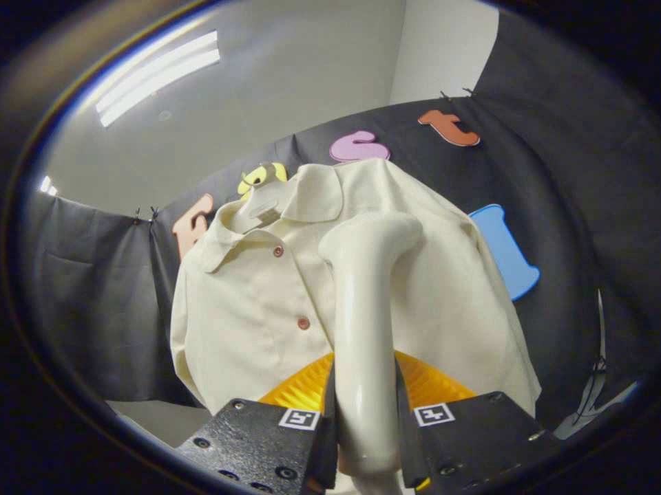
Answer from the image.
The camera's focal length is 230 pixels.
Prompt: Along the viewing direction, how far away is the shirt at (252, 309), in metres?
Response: 0.238 metres

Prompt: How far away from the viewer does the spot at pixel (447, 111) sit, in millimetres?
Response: 702 millimetres

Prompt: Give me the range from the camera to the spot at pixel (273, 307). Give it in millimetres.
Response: 232 millimetres

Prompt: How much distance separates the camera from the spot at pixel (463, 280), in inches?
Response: 7.4 inches

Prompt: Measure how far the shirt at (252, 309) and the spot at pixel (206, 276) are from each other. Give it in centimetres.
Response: 10.2 centimetres

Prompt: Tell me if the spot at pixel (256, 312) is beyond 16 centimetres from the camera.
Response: yes

